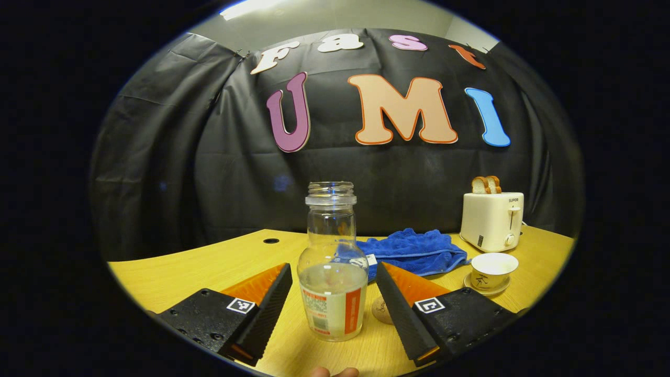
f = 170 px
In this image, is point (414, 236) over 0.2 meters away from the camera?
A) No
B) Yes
B)
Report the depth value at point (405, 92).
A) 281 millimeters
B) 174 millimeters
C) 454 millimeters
C)
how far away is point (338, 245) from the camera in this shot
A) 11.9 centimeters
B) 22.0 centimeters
A)
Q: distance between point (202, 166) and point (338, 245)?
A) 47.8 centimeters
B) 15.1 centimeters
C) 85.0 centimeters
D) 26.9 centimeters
C)
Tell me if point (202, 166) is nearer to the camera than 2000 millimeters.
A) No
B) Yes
B)
